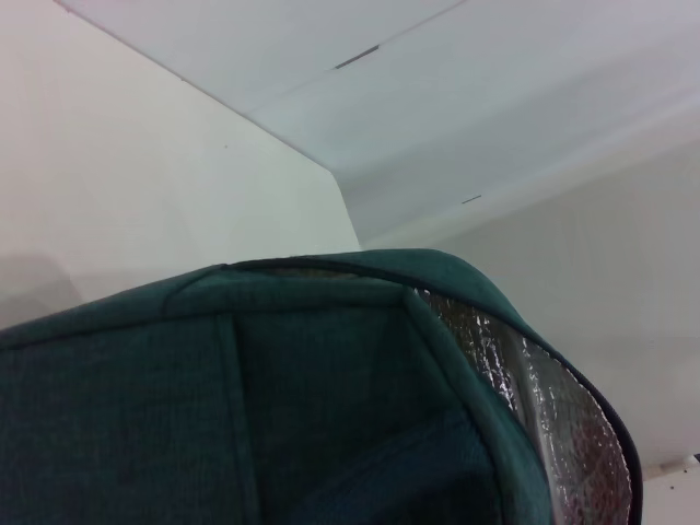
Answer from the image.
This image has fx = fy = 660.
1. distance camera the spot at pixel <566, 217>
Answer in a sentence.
The depth is 1.402 metres.
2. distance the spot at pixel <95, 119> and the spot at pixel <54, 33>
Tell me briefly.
0.053 metres or so.
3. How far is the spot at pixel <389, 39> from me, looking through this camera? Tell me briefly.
0.565 metres or so.
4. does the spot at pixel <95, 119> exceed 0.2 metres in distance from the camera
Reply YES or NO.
YES
